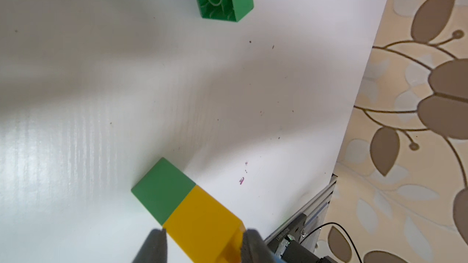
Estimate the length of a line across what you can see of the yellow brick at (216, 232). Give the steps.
True size ≈ 3.1 cm
Opposite edges: (191, 258), (234, 215)
Apparent size = √((234 − 191)² + (258 − 215)²) = 61 px
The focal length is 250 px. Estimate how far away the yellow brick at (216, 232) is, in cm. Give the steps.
Distance from the camera = focal length × true size / apparent size = 250 × 3.1 / 61 = 12.7 cm
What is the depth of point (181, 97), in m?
0.178
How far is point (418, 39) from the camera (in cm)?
52.4
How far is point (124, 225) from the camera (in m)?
0.174
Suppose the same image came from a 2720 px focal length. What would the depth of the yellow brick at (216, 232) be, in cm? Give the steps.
Distance from the camera = focal length × true size / apparent size = 2720 × 3.1 / 61 = 138.2 cm
